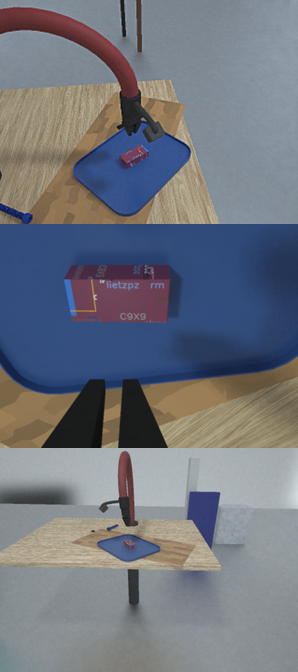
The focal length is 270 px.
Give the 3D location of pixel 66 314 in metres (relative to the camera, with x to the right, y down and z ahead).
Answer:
(-0.078, -0.021, 0.247)

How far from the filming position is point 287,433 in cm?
37.3

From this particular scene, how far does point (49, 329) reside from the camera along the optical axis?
0.26m

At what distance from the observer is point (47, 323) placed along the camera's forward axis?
254 millimetres

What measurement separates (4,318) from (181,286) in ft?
0.56

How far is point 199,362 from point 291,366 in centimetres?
9.8

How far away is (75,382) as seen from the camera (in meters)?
0.31

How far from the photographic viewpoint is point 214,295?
23.6cm

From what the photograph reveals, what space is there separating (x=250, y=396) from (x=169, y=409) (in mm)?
98

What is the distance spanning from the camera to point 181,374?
294mm

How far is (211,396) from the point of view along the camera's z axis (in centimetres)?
32.6

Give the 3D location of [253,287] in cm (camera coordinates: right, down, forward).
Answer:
(8.8, -4.0, 23.1)

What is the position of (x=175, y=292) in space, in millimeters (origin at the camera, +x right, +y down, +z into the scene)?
(23, -37, 233)

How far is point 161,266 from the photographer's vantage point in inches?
8.44

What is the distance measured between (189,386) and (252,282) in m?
0.14

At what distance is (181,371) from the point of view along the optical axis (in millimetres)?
295

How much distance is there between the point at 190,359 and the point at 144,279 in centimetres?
11.9
